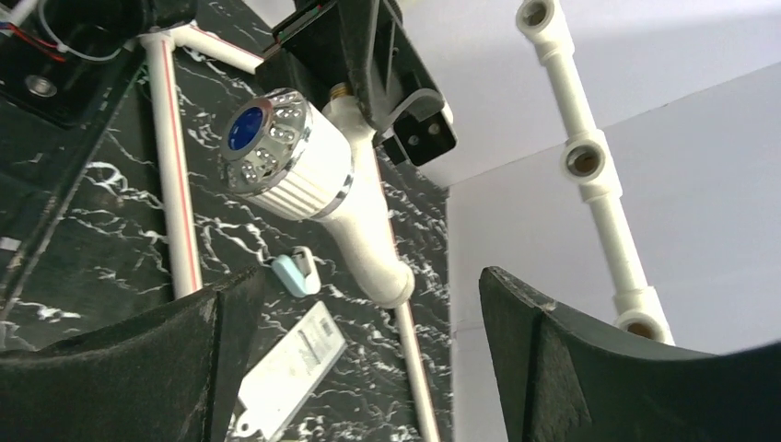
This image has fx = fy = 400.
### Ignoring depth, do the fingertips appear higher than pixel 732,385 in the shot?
Yes

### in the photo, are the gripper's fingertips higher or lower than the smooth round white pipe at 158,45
Lower

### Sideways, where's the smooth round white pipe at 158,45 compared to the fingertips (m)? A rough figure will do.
Left 0.24 metres

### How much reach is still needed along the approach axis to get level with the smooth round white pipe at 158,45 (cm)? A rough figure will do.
35 centimetres

